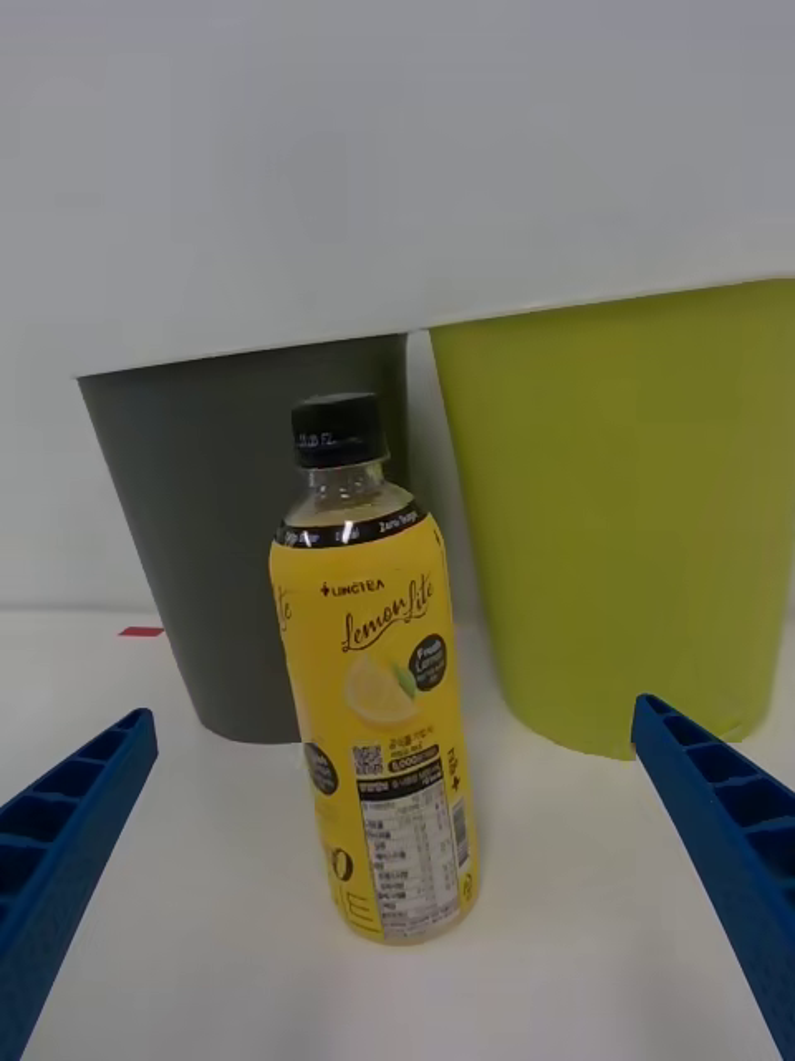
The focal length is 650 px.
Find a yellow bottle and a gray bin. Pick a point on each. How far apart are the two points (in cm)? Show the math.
Yellow bottle: at (363, 594), depth ~ 20.6 cm
Gray bin: at (202, 476), depth ~ 32.6 cm
Gap across the image ~ 9.9 cm
Depth gap = 32.6 - 20.6 = 12.0 cm
Total distance = sqrt(gap across the image**2 + depth gap**2) = sqrt(9.9**2 + 12.0**2) = 15.6 cm
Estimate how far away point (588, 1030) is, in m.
0.21
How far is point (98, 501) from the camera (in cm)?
61.9
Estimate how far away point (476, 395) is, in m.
0.30
